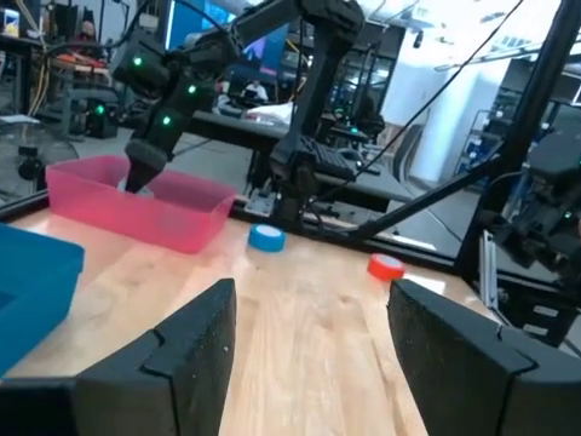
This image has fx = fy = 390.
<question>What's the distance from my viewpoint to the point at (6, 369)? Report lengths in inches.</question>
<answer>~11.0 inches</answer>
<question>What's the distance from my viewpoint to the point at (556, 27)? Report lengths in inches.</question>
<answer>~25.7 inches</answer>
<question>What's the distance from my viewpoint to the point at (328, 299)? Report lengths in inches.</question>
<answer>~21.0 inches</answer>
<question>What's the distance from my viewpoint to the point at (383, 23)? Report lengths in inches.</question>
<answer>~187.1 inches</answer>
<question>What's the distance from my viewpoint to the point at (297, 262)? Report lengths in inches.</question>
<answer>~24.7 inches</answer>
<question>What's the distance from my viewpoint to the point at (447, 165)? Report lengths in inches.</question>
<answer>~194.3 inches</answer>
